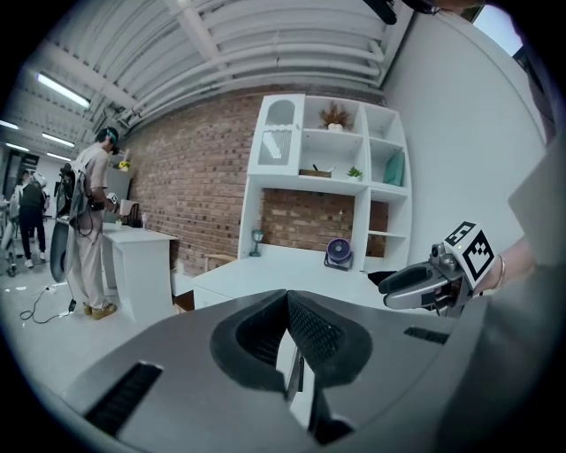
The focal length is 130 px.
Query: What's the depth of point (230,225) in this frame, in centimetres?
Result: It's roughly 109.7 cm from the lens.
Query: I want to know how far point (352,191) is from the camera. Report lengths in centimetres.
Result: Its depth is about 81.4 cm.
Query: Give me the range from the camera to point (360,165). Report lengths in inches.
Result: Around 29.7 in.
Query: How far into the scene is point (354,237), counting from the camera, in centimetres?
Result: Looks like 83.7 cm.
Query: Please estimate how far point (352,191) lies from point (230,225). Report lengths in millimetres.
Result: Around 980 mm.
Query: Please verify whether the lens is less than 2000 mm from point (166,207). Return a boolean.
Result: true
